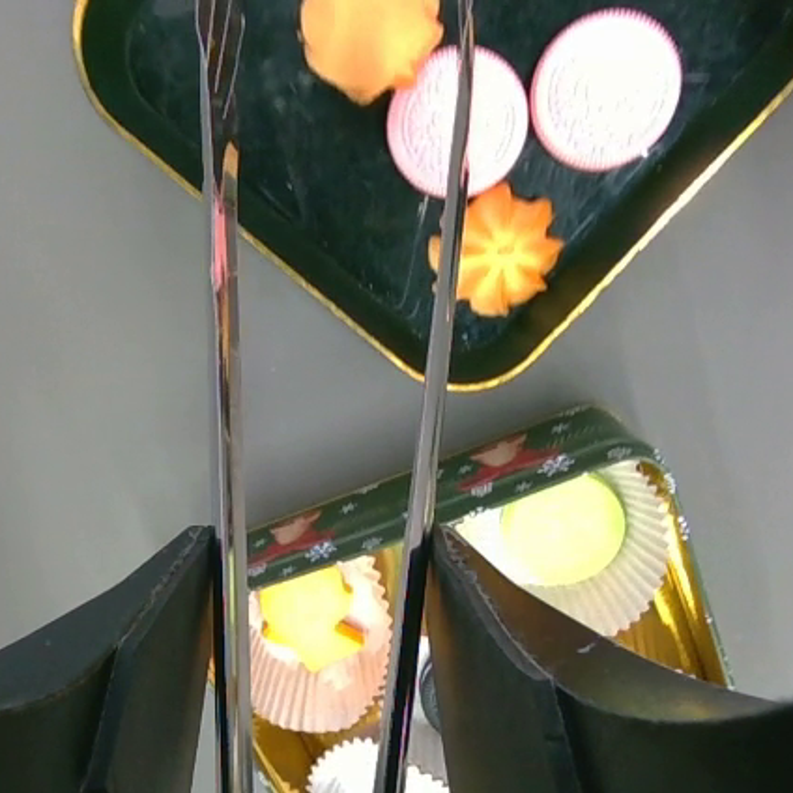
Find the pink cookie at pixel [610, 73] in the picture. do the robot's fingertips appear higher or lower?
Lower
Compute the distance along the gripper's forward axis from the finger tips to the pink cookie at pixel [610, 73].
15.2 centimeters
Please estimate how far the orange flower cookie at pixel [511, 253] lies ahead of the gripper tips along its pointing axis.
12.3 centimeters
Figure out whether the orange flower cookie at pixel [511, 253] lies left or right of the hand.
Right
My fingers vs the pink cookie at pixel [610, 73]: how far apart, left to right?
Right by 8.9 centimeters
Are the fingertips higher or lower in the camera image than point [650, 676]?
Higher
